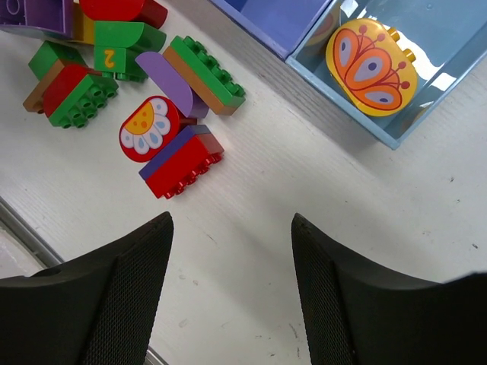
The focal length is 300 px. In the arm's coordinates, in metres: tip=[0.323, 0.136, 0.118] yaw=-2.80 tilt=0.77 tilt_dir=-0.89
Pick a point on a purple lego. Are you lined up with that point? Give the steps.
Purple lego: at (153, 62)
Where the gripper would land if lowered straight down: (275, 186)
Gap right in the image ≈ -0.091 m
Gap up in the image ≈ 0.096 m
Image right, in the arm's axes = (cos(yaw), sin(yaw)) = (cos(-2.80), sin(-2.80)) = (-0.942, -0.335)
Image up, in the arm's axes = (-sin(yaw), cos(yaw)) = (0.335, -0.942)
Move = gap right × image right + gap up × image up = -0.091 × (-0.942, -0.335) + 0.096 × (0.335, -0.942) = (0.118, -0.060) m
Goal = tip + move = (0.323, 0.136) + (0.118, -0.060) = (0.441, 0.076) m
Length of the move = √(0.118² + (-0.060)²) = 0.132 m
Lined up (within 0.02 m)? 0.132 ≥ 0.02, so no
